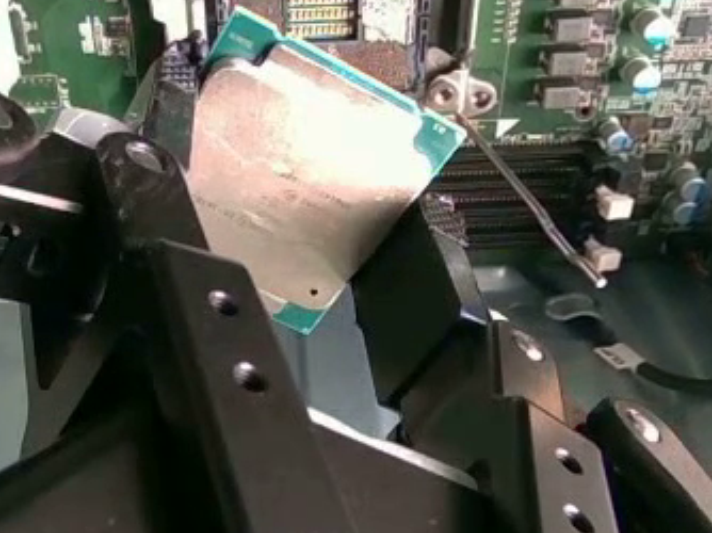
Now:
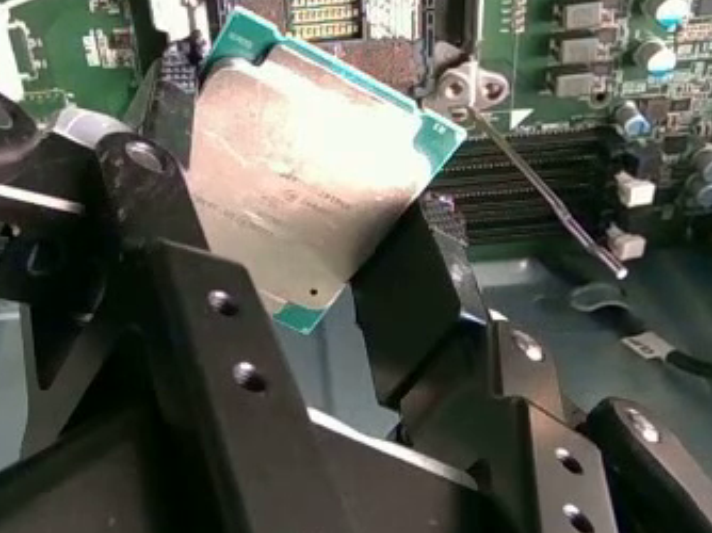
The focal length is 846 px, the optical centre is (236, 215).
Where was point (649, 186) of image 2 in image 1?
[627, 201]
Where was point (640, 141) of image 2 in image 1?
[622, 156]
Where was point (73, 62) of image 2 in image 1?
[68, 48]
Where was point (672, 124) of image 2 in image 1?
[653, 141]
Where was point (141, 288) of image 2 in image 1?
on the gripper
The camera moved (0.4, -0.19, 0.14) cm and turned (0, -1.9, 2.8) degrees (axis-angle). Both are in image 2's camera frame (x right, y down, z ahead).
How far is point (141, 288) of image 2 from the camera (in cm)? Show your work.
In image 1: it moves with the camera, so can't triangulate
Estimated depth ≈ 9.4 cm
